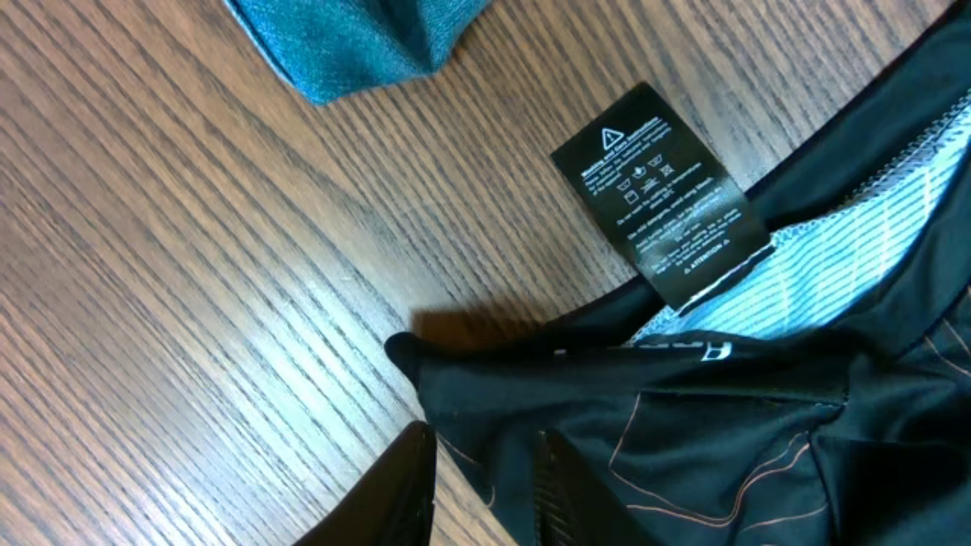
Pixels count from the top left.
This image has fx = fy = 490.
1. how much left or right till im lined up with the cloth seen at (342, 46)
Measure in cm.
Left 3.1 cm.
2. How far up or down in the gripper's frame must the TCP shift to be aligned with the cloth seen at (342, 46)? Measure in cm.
Up 7.0 cm.
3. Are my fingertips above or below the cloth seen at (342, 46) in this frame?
Below.
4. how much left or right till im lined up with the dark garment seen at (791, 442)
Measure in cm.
Right 8.9 cm.
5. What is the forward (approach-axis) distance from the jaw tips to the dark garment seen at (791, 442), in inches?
~1.4 in.
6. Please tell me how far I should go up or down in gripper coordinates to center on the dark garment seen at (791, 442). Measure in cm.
Down 3.4 cm.
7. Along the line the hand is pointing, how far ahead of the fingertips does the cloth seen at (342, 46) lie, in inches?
~1.9 in.
